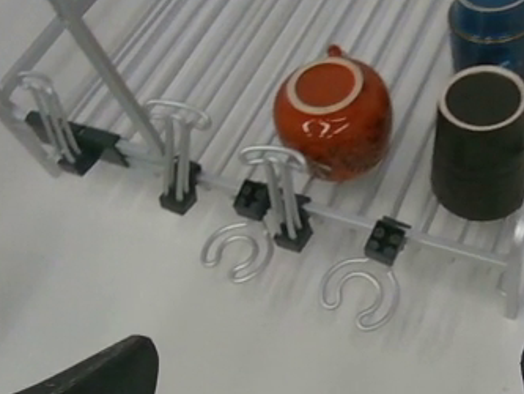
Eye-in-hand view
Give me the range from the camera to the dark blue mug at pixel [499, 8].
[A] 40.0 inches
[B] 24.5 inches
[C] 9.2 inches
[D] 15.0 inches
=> D
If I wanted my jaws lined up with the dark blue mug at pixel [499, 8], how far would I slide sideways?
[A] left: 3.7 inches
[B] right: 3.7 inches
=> B
